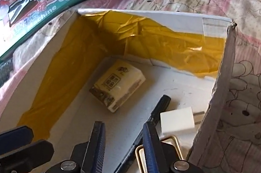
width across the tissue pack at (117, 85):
2.9 in.
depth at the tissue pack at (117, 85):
11.8 in.
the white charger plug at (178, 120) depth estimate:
9.4 in.
